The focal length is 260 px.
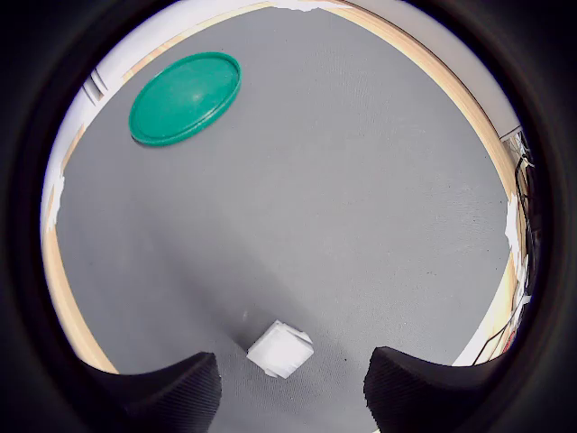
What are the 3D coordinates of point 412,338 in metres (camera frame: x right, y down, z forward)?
(0.075, 0.071, 0.121)

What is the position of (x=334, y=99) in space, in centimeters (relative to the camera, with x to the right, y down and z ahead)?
(2.6, -7.7, 13.8)

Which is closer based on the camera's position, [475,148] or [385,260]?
[385,260]

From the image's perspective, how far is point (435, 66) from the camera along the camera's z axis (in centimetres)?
16.4

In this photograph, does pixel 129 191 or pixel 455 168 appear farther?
pixel 455 168

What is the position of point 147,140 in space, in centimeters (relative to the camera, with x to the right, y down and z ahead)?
(-8.8, -5.1, 12.1)

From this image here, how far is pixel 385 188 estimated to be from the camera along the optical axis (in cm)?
13.2

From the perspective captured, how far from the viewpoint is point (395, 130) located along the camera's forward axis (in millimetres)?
139

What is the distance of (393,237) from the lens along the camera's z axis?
12.9cm

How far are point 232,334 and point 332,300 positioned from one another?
0.176 ft

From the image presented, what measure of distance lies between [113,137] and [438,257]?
0.24 metres

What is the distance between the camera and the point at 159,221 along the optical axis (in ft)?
0.39

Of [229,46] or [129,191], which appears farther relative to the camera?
[229,46]

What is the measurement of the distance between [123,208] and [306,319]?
0.12m

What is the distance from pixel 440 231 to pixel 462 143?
87 mm

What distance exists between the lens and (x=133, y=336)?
10.8 cm

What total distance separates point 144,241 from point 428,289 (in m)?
0.17

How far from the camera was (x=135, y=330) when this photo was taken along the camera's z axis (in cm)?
10.9

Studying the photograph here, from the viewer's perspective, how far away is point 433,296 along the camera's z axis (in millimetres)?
126

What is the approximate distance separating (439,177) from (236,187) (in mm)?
127

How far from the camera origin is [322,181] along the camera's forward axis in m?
0.13
